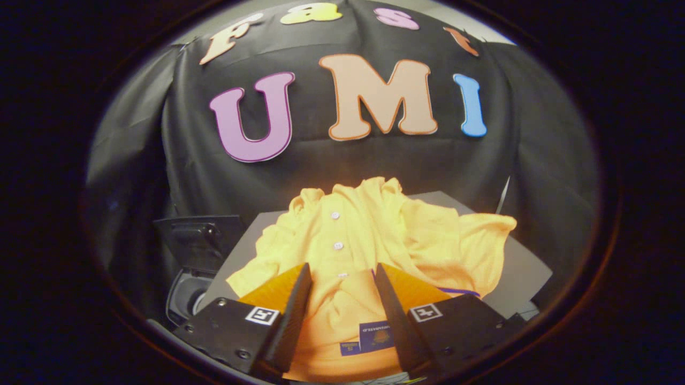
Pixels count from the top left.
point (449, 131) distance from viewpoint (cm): 45.2
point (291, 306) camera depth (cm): 7.7
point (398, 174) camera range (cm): 50.9
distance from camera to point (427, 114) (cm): 41.6
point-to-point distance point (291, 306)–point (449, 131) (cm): 60.9
